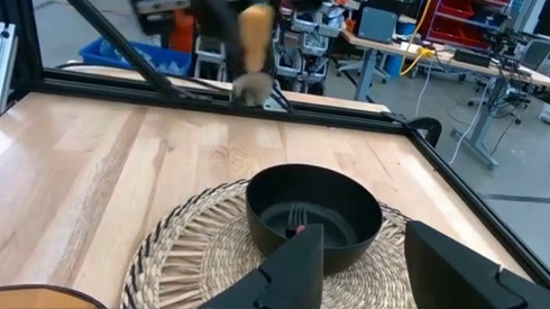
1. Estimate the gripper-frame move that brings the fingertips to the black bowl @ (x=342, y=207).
Right by 0.8cm; down by 15.5cm; forward by 33.9cm.
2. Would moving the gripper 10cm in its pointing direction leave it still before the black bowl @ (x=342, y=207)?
Yes.
